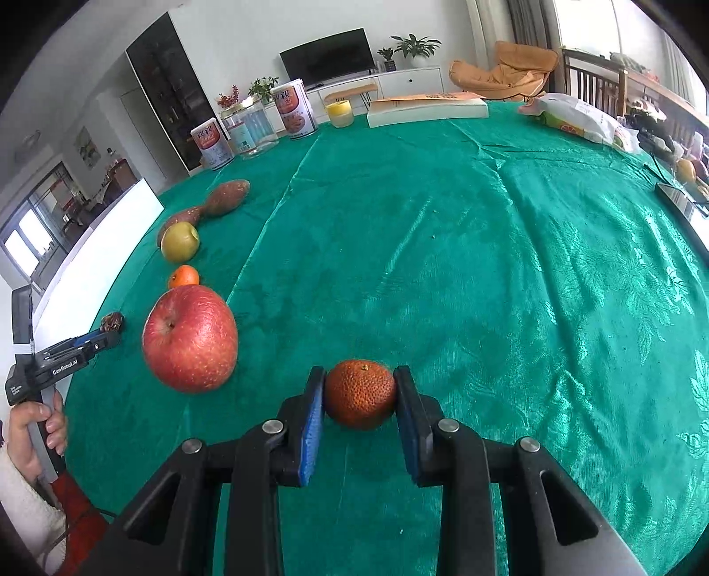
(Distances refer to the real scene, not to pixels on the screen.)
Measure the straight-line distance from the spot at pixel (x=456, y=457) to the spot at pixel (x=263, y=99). Approx. 324.3cm
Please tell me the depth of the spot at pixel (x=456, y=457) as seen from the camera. Approx. 6.2cm
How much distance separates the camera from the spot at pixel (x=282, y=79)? Approx. 205.3cm
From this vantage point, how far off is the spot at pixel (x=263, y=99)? Approx. 216.7cm
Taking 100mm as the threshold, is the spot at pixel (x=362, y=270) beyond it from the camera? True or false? True
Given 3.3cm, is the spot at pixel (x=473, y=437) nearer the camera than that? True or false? False
